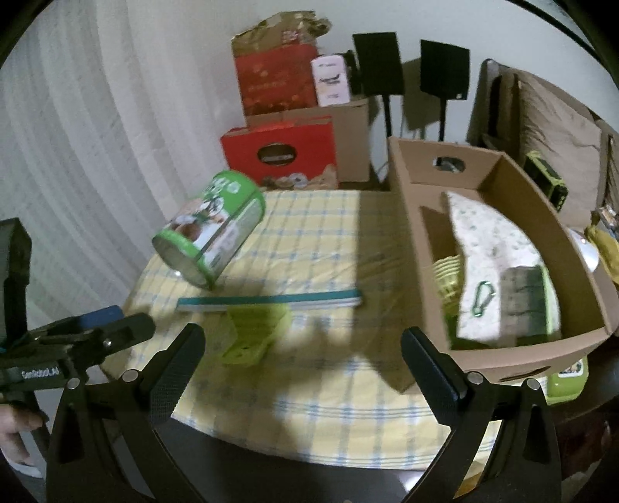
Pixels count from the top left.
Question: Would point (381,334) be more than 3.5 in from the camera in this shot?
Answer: yep

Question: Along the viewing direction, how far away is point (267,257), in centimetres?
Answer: ~32.4 cm

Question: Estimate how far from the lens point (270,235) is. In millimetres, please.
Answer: ~355 mm

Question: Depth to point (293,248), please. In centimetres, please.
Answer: ~32.8 cm

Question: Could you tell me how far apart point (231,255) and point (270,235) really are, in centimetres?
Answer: ~7.5 cm

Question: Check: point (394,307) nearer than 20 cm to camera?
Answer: nope

